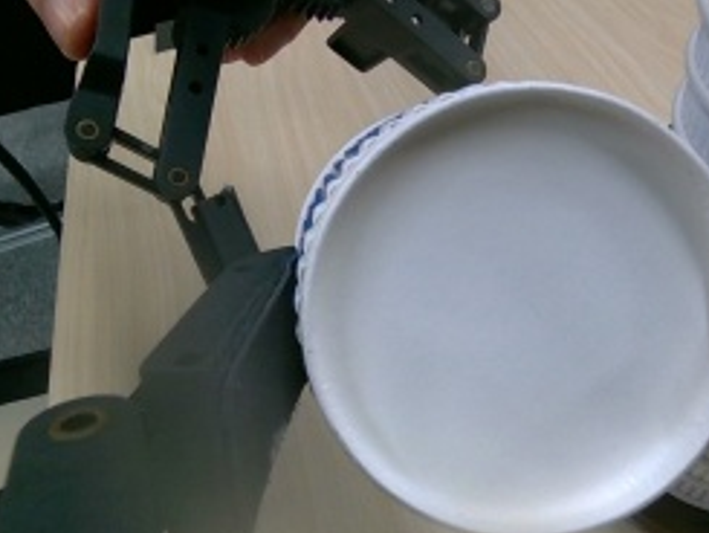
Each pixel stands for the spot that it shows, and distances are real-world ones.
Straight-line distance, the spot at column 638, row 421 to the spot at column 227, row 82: 435mm.
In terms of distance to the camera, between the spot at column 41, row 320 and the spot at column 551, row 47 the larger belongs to the spot at column 41, row 320.
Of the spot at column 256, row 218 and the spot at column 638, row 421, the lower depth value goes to the spot at column 638, row 421.
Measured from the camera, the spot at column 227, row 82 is 467mm away.
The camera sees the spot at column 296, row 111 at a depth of 430mm.
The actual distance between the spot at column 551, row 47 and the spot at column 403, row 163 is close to 397mm.
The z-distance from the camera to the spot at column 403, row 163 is 77mm.
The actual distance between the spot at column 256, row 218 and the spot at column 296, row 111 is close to 99mm.
